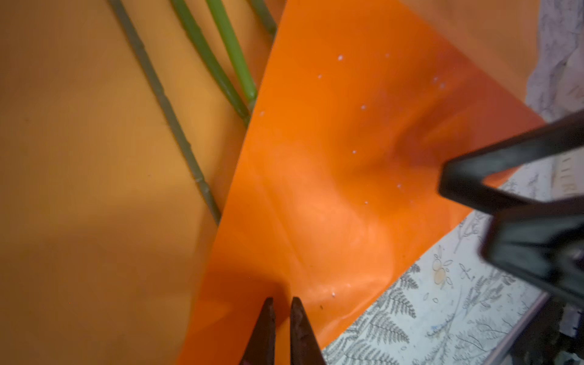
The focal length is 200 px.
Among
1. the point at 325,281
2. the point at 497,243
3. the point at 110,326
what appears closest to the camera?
the point at 497,243

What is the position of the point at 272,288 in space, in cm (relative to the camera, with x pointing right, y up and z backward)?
(-0.5, -4.5, -10.0)

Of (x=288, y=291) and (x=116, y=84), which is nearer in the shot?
(x=116, y=84)

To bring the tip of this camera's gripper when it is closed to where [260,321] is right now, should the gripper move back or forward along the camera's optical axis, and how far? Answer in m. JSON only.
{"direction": "back", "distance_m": 0.017}

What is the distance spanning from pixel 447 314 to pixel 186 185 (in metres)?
0.213

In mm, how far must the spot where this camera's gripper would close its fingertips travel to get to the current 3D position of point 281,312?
11

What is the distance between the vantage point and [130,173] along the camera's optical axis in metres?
0.082

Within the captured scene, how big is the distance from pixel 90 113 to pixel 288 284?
4.20 inches

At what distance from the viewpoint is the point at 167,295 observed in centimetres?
9.0

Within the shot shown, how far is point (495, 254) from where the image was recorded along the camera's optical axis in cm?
6.4

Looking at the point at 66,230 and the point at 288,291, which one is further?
the point at 288,291

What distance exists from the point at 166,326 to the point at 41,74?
0.102m

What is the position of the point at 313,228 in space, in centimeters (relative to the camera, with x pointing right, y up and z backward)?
(1.5, -1.8, -10.3)

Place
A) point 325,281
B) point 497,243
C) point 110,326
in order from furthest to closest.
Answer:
point 325,281 > point 110,326 > point 497,243

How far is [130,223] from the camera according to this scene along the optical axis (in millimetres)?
84

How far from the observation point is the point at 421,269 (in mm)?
149

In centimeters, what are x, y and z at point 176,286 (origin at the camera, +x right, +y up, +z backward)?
(-4.8, -4.0, -9.2)

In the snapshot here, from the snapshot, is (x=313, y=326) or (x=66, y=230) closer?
(x=66, y=230)

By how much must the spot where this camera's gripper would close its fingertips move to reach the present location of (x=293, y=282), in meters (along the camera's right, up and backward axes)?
(0.006, 0.008, -0.010)

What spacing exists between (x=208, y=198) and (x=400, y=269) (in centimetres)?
13.1

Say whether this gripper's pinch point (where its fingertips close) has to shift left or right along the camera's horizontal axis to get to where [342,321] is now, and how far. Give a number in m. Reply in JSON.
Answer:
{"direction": "right", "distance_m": 0.035}

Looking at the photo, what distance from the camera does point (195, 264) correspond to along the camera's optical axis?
9.4 centimetres

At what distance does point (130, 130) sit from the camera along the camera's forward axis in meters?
0.081

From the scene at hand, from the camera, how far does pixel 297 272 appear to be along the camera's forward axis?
0.342 feet

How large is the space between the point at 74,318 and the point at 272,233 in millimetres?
83

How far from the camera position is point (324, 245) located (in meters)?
0.107
